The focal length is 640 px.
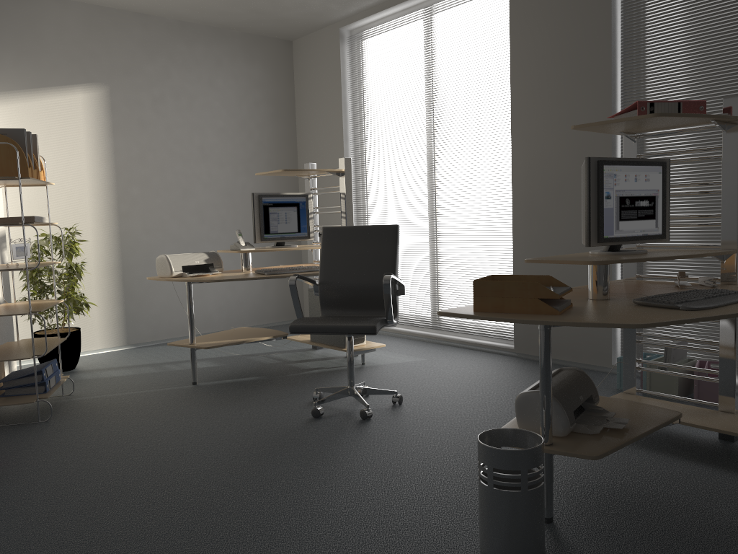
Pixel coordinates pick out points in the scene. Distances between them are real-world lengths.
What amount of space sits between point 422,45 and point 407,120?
0.66 meters

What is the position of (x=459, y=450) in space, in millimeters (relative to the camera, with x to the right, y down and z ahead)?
(420, 804, 2966)

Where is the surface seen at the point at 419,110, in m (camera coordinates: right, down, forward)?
(0.45, -1.49, 5.71)

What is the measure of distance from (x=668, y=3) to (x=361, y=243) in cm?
238

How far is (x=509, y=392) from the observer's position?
390 cm

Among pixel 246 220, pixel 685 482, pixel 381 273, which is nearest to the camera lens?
pixel 685 482

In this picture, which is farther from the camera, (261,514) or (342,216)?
(342,216)

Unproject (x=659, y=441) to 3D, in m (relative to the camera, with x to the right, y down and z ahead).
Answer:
(1.36, 0.77, 3.00)

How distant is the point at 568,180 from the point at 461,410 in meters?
1.87

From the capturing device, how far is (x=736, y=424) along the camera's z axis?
2.78m

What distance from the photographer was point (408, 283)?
5828 millimetres

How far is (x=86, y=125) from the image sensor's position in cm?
546

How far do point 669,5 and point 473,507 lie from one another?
3263mm

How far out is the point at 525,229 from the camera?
15.5ft

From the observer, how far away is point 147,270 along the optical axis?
231 inches

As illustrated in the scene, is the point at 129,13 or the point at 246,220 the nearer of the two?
the point at 129,13

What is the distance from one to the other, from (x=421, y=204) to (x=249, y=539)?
401 centimetres

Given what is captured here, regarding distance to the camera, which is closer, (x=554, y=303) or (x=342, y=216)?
(x=554, y=303)

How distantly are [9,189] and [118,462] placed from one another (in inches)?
124

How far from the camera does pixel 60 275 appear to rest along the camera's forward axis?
500cm

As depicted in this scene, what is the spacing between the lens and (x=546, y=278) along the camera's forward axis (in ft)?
7.92

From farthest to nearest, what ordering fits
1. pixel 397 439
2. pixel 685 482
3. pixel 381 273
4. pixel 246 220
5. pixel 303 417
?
pixel 246 220
pixel 381 273
pixel 303 417
pixel 397 439
pixel 685 482

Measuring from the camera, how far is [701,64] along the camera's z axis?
12.4 feet
